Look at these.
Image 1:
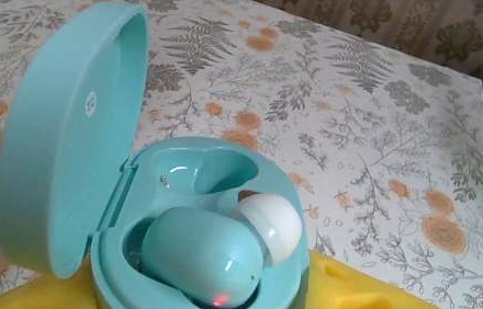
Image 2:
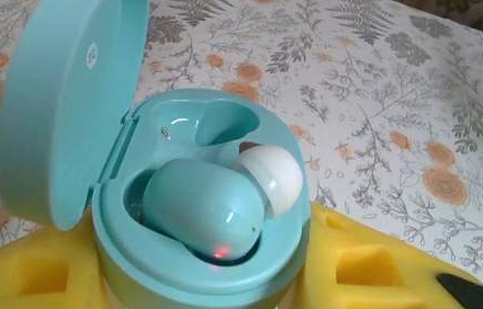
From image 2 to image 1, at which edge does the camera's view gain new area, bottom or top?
Top.

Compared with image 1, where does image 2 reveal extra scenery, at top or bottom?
Bottom.

